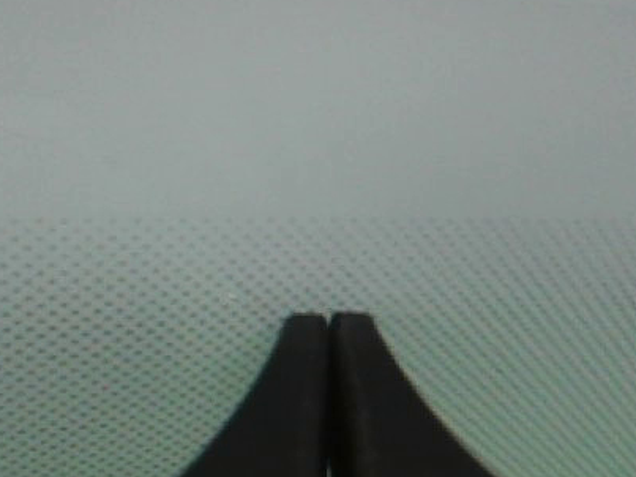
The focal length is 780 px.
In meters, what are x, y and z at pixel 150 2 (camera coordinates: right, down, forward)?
(-0.021, -0.030, 0.096)

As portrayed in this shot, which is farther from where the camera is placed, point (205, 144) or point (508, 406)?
point (508, 406)

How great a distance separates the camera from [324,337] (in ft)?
0.359

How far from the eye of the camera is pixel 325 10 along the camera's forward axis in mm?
101

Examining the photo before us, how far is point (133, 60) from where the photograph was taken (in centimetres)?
9.9

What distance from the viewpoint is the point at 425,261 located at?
0.408ft

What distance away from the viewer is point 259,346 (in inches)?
4.91

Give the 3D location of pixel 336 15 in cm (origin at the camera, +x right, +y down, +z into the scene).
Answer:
(0.3, -3.0, 10.2)

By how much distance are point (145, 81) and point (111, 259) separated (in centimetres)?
2.7

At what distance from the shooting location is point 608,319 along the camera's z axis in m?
0.140

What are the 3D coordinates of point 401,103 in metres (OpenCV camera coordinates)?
(0.012, -0.019, 0.110)

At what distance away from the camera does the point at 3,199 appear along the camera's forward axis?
0.105 meters

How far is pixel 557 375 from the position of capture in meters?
0.143

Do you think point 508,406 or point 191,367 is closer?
point 191,367

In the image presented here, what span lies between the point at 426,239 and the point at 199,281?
0.036m

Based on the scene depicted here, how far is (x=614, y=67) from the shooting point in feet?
0.377

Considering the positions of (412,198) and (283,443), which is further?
(412,198)

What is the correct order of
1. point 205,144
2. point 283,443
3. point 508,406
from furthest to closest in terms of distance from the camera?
point 508,406
point 205,144
point 283,443

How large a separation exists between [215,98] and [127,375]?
46 millimetres

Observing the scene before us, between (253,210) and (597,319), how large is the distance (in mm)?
67

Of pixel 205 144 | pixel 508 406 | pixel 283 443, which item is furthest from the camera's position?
pixel 508 406

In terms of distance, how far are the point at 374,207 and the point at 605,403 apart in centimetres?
6.6

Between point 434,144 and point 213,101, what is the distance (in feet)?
0.109
